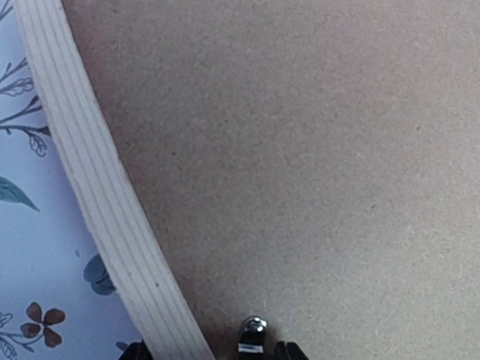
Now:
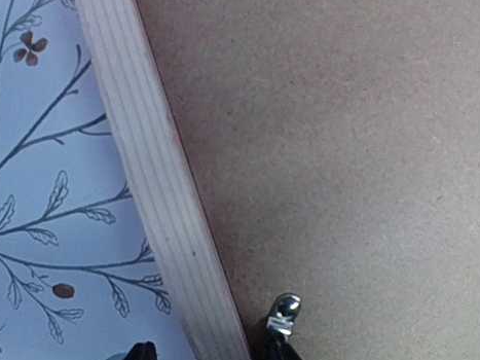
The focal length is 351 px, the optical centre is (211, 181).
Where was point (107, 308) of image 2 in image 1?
out of view
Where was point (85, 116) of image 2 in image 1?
out of view
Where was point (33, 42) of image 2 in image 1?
out of view
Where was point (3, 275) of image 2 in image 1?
out of view
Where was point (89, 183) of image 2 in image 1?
out of view
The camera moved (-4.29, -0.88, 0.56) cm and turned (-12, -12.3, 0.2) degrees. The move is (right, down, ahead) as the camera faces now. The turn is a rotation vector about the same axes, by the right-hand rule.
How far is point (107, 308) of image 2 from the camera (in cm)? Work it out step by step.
Match in image 1: out of view, so can't triangulate
Depth: about 10.6 cm
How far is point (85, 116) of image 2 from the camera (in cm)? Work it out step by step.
Match in image 1: out of view, so can't triangulate
Depth: about 9.9 cm
